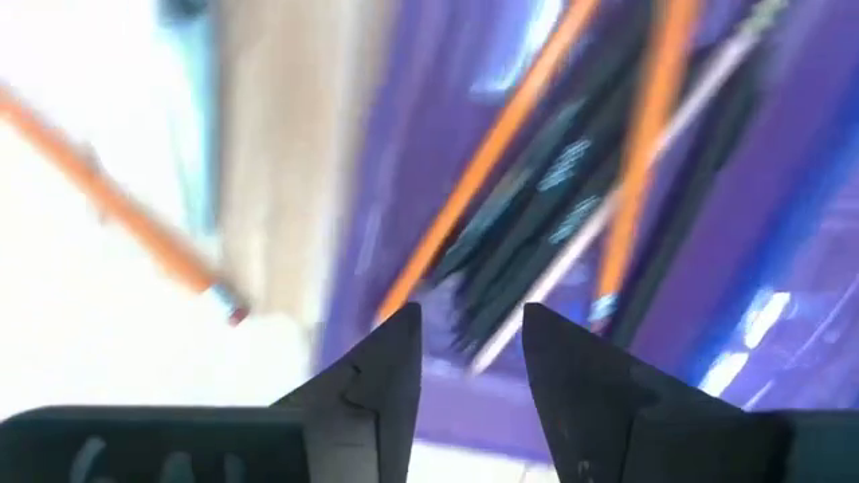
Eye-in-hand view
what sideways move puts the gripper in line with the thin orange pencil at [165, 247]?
11.6 cm left

